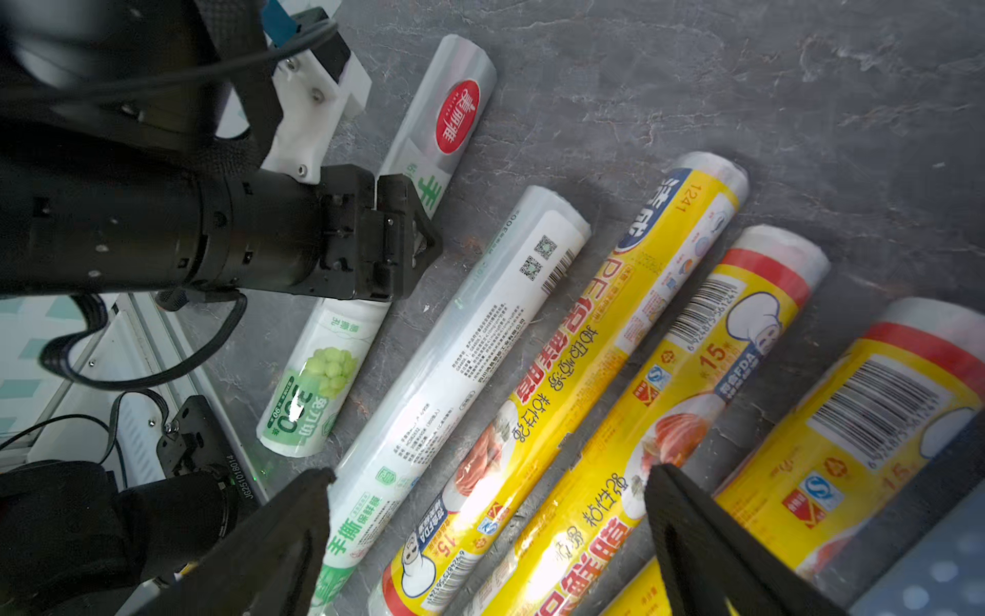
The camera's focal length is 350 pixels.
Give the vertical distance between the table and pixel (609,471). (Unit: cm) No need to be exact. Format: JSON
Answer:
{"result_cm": 4}
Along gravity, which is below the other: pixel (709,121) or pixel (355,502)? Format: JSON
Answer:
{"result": "pixel (709,121)"}
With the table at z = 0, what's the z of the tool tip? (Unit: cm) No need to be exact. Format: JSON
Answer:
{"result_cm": 13}
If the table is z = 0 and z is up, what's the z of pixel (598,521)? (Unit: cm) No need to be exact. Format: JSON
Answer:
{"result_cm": 4}
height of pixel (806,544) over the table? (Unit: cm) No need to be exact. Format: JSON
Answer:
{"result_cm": 4}
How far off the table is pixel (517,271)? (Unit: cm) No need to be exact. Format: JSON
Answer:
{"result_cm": 5}
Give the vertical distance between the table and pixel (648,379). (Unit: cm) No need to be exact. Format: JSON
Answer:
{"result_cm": 3}
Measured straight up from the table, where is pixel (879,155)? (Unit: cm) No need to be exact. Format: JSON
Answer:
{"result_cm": 0}
